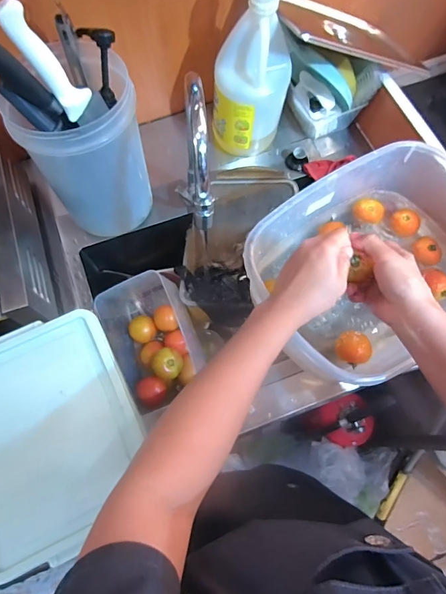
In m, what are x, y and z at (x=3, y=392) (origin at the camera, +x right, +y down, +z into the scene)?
(-0.252, 0.109, 0.417)

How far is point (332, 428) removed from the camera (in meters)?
0.949

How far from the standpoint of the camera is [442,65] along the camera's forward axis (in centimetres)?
84.6

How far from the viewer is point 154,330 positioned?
2.158ft

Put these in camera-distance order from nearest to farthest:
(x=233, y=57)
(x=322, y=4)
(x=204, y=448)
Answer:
(x=204, y=448) → (x=233, y=57) → (x=322, y=4)

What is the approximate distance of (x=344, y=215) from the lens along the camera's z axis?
2.058 ft

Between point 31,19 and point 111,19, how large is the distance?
0.351ft

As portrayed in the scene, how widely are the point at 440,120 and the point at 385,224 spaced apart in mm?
355

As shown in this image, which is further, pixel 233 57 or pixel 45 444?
pixel 233 57

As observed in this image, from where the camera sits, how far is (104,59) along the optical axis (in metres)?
0.481

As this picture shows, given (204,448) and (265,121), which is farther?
(265,121)

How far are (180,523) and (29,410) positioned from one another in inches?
9.30

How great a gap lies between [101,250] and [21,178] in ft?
0.571

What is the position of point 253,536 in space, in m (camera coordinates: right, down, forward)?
(0.023, 0.186, 0.286)

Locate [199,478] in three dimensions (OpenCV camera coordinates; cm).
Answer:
(-1.9, 14.8, 29.9)

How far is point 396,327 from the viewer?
40.2 centimetres

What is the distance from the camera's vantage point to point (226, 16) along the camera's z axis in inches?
23.77

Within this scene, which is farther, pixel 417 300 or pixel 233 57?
pixel 233 57

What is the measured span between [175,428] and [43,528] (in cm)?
21.7

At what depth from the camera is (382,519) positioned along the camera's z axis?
1111 mm

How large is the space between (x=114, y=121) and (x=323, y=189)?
289 mm

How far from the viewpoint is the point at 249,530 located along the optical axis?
297mm

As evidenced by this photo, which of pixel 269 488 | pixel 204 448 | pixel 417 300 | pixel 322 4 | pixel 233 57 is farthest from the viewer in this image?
pixel 322 4
